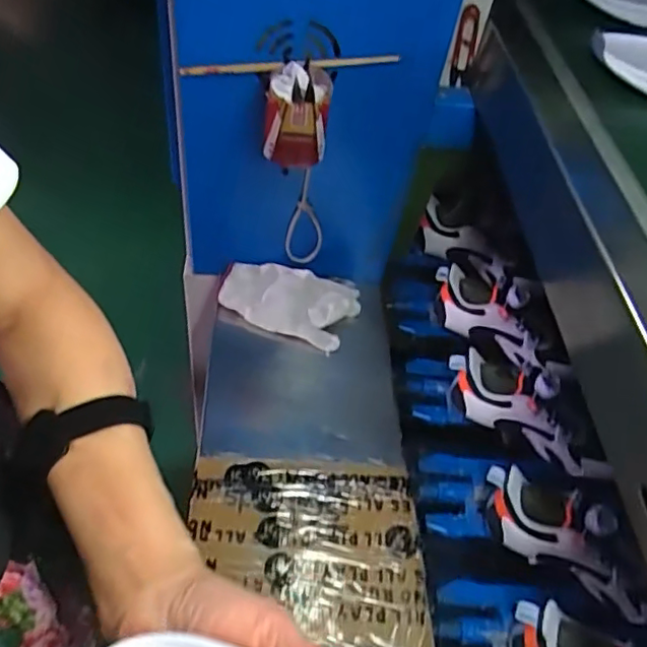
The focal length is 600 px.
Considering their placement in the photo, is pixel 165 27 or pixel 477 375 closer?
pixel 165 27

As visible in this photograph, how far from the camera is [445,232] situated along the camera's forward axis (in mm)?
906

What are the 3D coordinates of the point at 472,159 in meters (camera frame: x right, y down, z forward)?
(0.179, -0.200, 0.722)

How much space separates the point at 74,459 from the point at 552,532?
0.50m

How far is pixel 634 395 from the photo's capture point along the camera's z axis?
0.76m

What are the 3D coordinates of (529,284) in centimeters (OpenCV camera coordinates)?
(29.5, -6.0, 89.1)

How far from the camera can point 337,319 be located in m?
0.81

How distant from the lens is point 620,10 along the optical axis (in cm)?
62.6

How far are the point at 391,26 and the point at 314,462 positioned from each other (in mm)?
471

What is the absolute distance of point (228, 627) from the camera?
11.38 inches

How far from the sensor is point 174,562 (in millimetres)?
322

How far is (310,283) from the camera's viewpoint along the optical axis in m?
0.81

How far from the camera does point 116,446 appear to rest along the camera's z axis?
350 millimetres

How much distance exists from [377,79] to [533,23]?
16.3 centimetres

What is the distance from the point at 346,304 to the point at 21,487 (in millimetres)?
502

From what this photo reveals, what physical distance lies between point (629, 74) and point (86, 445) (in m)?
0.54

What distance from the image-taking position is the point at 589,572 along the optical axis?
2.168ft

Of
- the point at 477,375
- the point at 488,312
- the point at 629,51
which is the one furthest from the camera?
the point at 488,312

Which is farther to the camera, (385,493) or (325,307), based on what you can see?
(325,307)

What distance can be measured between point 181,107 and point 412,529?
0.54 meters

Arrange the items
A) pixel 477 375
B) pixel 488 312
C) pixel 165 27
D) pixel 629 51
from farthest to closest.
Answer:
pixel 488 312
pixel 477 375
pixel 165 27
pixel 629 51

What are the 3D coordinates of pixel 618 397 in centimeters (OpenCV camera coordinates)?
(35.3, 8.5, 76.8)
